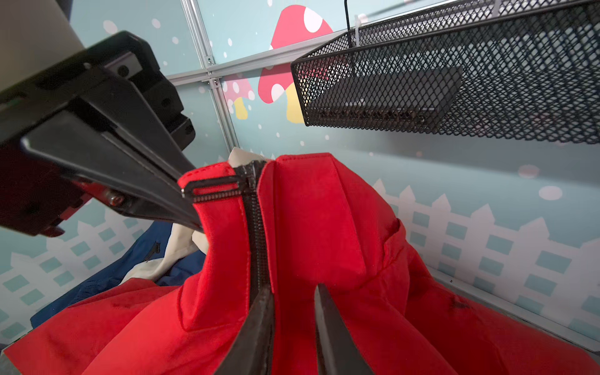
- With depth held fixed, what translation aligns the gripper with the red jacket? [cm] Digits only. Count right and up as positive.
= (-5.5, -1.6)
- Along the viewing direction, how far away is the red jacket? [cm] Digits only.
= 10.5
